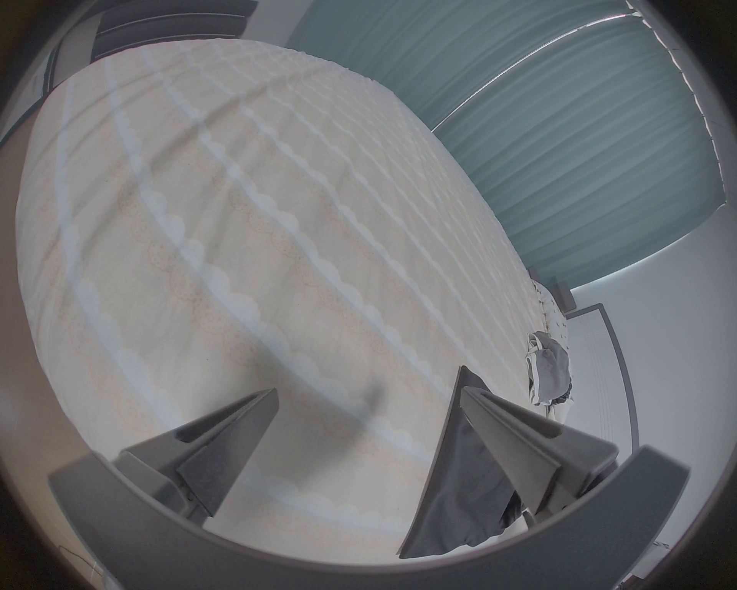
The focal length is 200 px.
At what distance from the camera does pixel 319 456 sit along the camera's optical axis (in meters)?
0.112

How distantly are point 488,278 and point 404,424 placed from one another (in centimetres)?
42.9

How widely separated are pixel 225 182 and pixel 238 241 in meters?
0.063

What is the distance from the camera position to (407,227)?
279 millimetres

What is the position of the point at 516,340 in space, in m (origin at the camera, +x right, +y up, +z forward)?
(0.401, -0.121, 0.457)

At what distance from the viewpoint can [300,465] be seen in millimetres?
102

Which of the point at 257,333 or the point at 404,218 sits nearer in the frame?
the point at 257,333

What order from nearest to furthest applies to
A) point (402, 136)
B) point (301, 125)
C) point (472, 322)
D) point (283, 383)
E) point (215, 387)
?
point (215, 387), point (283, 383), point (301, 125), point (472, 322), point (402, 136)

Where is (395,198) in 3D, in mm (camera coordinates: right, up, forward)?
(43, 152, 292)

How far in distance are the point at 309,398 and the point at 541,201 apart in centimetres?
175.0

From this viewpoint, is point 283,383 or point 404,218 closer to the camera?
point 283,383

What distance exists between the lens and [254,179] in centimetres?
15.3

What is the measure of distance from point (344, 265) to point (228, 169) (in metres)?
0.142

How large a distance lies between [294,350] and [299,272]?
61 mm

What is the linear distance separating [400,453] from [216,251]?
22.2 cm

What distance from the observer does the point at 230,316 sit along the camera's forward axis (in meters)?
0.111

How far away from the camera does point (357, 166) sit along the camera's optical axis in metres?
0.260

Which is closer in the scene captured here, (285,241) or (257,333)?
(257,333)

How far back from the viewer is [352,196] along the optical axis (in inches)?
9.00

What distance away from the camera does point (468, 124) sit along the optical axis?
995mm

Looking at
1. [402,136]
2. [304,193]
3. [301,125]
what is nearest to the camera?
[304,193]

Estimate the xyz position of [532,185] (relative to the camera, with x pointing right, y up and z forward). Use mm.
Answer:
(1149, 767, 1029)

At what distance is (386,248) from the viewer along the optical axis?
233 mm
